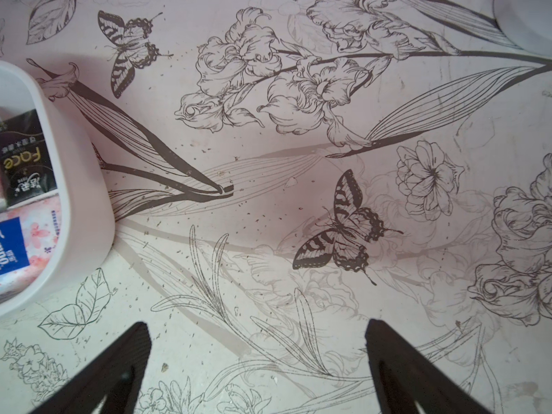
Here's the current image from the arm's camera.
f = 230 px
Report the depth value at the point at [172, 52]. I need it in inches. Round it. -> 9 in
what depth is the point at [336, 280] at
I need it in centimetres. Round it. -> 19 cm
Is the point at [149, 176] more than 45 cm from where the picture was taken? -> No
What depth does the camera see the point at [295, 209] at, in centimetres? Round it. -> 20 cm
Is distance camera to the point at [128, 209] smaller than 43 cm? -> Yes
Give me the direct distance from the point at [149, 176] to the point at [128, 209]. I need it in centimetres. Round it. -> 3 cm
